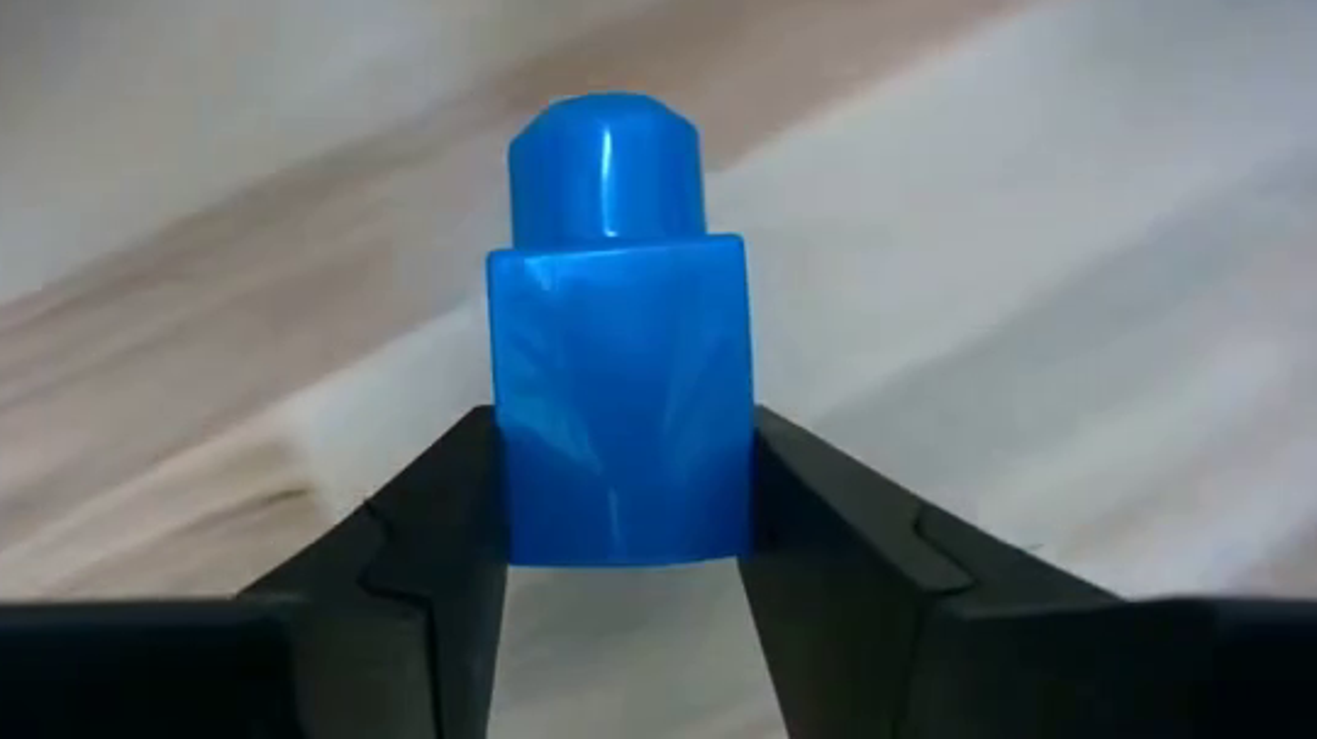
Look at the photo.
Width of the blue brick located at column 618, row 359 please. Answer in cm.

3.0 cm

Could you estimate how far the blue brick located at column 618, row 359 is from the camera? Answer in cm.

9.0 cm

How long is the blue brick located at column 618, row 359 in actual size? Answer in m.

0.055 m

